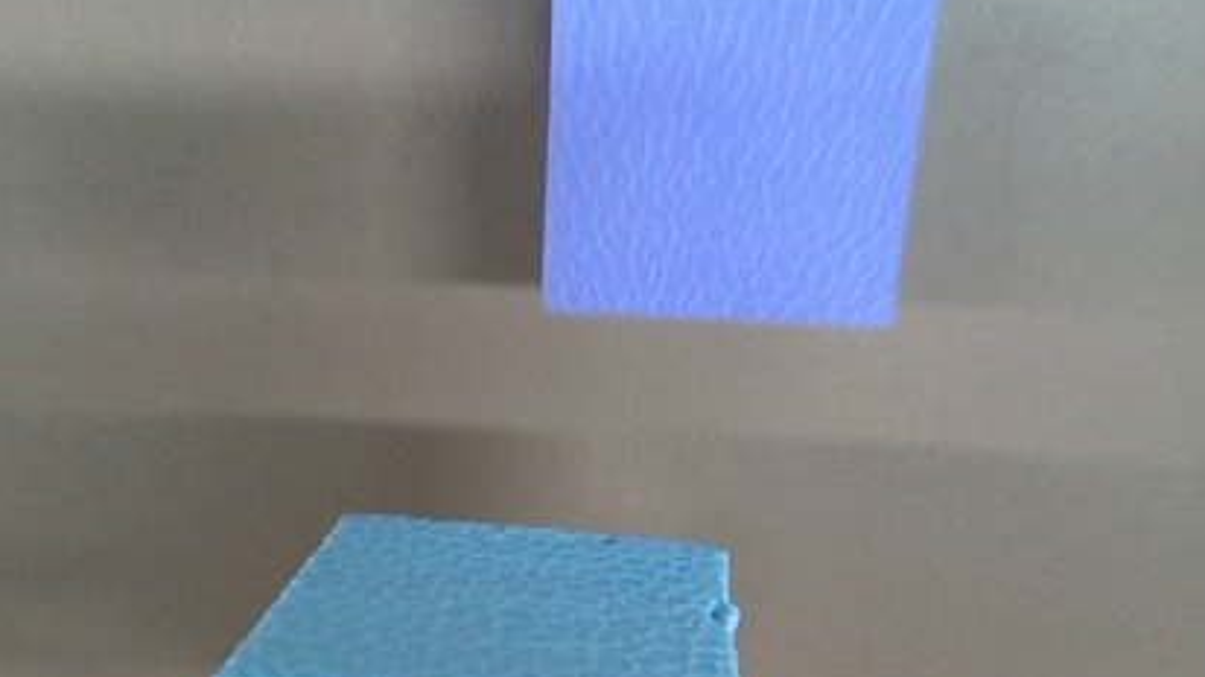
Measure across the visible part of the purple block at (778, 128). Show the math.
Actual span: about 5.4 cm
Edge pixels: (552, 117), (916, 136)
Apparent span = sqrt((916 - 552)^2 + (136 - 117)^2) = 364 px
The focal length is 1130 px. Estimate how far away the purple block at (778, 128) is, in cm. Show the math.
Depth = focal length * actual span / apparent span = 1130 * 5.4 / 364 = 16.8 cm
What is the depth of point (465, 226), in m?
0.232
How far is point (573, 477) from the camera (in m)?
0.252
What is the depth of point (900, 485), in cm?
25.1
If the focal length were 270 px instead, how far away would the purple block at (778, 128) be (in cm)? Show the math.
Depth = focal length * actual span / apparent span = 270 * 5.4 / 364 = 4.0 cm
